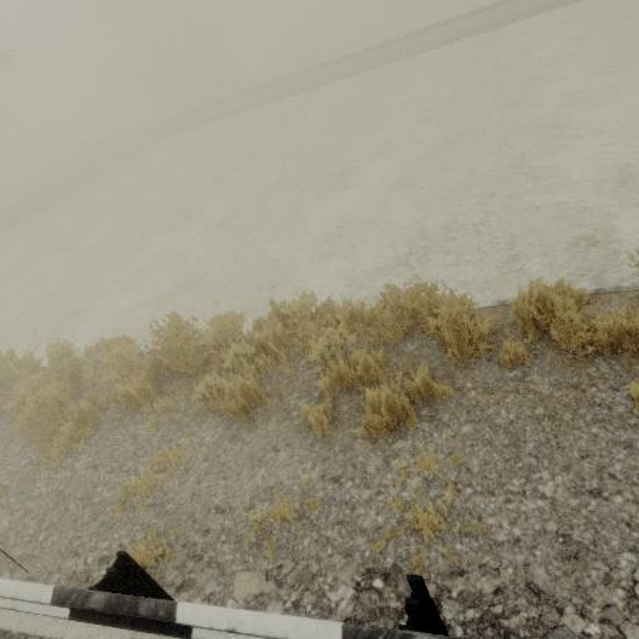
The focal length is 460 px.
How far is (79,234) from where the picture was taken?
17986 millimetres

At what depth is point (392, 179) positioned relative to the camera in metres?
11.3

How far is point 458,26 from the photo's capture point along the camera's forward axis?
83.7 ft

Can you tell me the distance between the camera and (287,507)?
3.92m

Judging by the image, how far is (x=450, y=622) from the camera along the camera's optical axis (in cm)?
299

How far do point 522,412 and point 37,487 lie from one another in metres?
5.34

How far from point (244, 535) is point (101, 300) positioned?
30.0 feet

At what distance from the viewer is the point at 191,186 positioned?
18580 mm

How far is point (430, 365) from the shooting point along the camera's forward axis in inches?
190

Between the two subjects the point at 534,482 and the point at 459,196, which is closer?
the point at 534,482

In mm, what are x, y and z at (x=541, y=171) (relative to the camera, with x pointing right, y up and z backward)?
(4454, 2978, -8735)

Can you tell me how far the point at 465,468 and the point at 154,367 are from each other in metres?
4.51

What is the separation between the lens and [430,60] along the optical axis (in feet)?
83.4

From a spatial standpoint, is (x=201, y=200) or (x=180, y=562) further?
(x=201, y=200)

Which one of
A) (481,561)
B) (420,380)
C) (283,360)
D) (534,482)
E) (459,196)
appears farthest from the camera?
(459,196)

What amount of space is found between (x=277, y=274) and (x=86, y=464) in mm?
4819

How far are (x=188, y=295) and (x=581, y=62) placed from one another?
15136mm

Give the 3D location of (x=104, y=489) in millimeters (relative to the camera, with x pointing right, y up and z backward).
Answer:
(-2260, -1770, -5128)

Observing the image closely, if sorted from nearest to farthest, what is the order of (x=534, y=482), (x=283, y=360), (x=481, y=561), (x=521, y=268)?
(x=481, y=561), (x=534, y=482), (x=283, y=360), (x=521, y=268)

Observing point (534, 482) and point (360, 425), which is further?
point (360, 425)

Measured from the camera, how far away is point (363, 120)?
1833cm

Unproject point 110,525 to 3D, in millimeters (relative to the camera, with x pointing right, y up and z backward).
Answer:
(-2002, -1953, -4700)

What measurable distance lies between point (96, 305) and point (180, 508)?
27.1 feet
